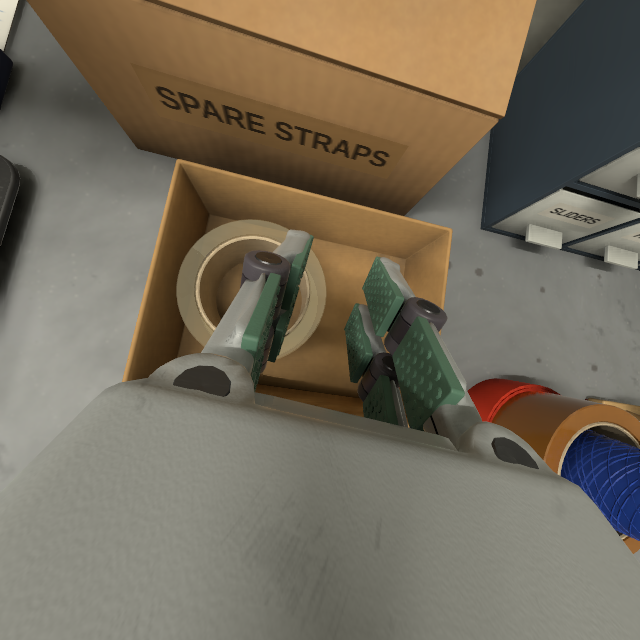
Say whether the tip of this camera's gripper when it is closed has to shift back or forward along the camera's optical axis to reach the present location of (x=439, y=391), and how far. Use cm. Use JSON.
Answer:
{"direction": "back", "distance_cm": 6.7}

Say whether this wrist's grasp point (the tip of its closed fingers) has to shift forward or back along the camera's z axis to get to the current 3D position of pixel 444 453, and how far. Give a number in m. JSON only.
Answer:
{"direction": "back", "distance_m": 0.089}

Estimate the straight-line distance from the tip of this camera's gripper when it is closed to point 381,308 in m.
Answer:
0.032

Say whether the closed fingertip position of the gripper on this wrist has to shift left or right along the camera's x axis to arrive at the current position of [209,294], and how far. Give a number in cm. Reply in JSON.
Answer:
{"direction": "left", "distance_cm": 9.4}

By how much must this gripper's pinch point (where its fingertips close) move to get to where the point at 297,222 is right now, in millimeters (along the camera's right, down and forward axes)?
(-25, -75, 86)

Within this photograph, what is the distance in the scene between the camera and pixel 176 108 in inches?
6.86

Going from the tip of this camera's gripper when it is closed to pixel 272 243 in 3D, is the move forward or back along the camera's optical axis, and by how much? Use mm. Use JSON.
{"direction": "forward", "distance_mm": 58}

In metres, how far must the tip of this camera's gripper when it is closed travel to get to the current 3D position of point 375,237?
0.118

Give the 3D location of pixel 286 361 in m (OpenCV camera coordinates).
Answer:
(-0.031, 0.038, 0.227)

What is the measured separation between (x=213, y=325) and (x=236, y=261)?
70mm

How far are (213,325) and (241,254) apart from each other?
6.9 centimetres

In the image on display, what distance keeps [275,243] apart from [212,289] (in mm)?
68

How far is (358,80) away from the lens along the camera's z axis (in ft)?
0.451

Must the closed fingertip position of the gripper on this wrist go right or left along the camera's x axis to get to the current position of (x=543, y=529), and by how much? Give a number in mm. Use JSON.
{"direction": "right", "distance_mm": 25}

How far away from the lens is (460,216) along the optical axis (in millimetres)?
272

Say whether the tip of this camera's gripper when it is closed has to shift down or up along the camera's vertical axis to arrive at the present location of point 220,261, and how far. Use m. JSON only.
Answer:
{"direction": "up", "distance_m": 0.036}

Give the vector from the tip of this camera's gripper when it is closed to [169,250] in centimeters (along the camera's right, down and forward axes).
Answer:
(-10.7, -3.8, 3.9)

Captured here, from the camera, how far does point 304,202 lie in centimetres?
18.2

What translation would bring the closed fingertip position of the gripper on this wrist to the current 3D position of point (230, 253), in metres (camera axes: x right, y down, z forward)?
(-0.076, -0.043, 0.067)

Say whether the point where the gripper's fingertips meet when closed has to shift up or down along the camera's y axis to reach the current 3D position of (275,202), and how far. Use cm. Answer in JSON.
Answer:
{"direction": "up", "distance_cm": 8.0}
